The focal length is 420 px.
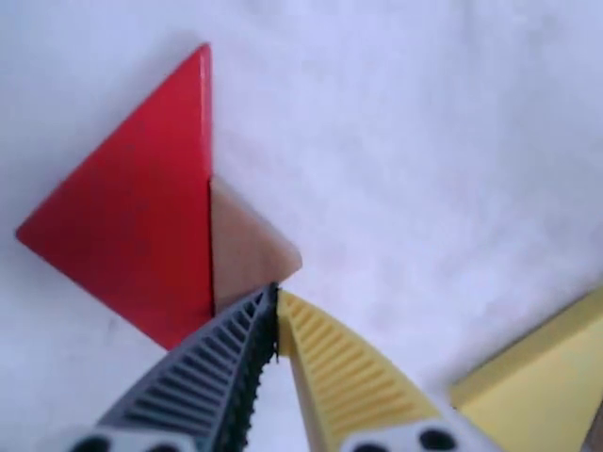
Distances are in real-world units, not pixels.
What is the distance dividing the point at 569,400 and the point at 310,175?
0.369ft

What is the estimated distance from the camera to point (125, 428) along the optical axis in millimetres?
77

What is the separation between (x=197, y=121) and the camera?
0.10 m

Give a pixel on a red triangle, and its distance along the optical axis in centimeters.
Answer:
[133, 217], 10.6 centimeters

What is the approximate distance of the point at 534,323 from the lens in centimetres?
12.8

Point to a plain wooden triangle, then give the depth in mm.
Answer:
(247,247), 111 mm

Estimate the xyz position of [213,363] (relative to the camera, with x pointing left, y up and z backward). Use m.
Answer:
(0.019, -0.030, -0.094)

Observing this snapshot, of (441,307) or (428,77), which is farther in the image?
(441,307)

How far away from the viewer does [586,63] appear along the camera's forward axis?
0.309 feet

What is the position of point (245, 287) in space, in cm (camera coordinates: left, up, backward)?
(1.5, -1.7, -11.6)

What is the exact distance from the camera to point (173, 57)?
0.308 ft

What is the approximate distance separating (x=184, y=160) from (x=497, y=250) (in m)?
0.09

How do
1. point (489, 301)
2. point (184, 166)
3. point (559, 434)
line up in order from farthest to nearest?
point (559, 434)
point (489, 301)
point (184, 166)

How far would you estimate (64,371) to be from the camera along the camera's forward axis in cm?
13.7

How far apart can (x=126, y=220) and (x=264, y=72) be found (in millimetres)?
49

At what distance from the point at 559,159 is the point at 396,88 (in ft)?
0.15

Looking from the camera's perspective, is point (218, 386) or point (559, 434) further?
point (559, 434)

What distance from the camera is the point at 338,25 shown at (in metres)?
0.09

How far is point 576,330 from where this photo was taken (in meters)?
0.12
